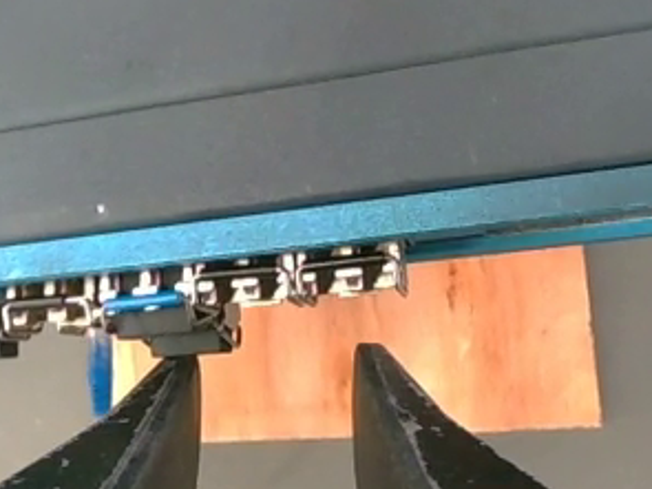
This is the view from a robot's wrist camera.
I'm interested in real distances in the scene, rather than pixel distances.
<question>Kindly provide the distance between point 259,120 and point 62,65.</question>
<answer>About 3 centimetres.</answer>
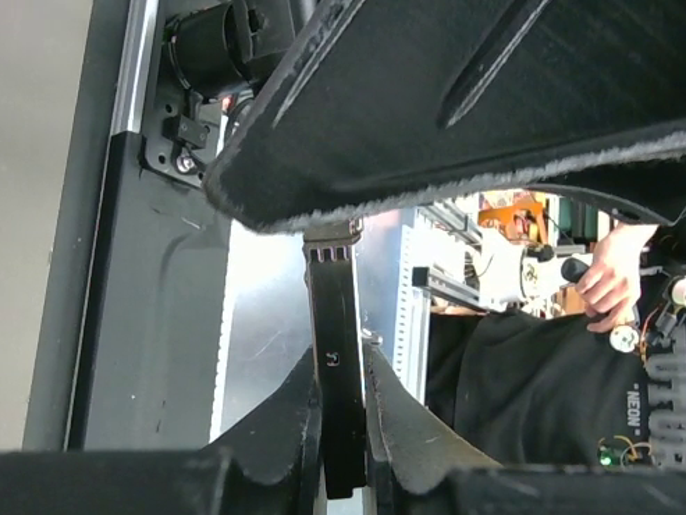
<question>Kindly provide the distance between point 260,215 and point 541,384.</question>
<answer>About 100 centimetres.</answer>
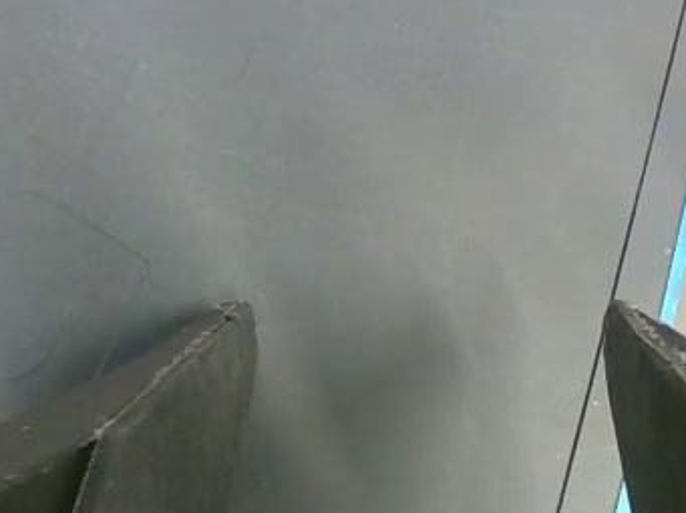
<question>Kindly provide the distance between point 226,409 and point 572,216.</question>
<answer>About 10 centimetres.</answer>
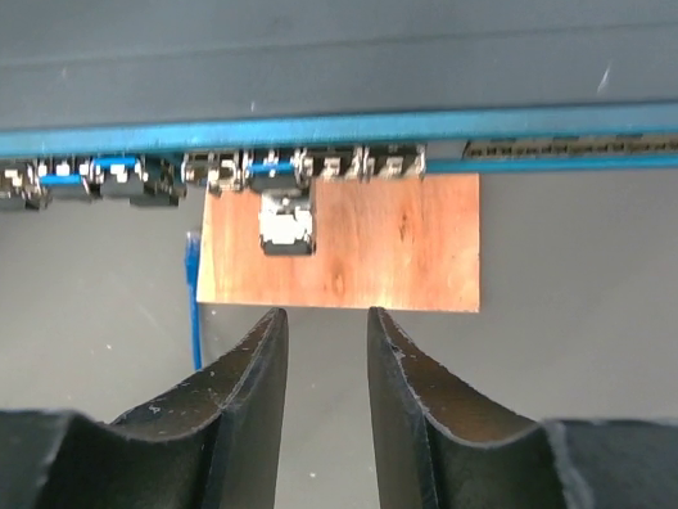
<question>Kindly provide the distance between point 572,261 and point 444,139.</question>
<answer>About 33 centimetres.</answer>
